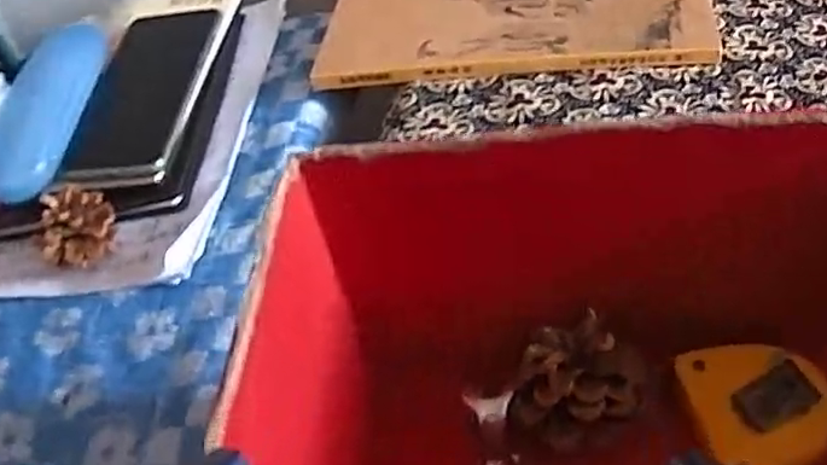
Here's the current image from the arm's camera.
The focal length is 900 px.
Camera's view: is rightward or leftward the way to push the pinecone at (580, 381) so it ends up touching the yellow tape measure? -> rightward
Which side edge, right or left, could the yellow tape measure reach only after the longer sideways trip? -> left
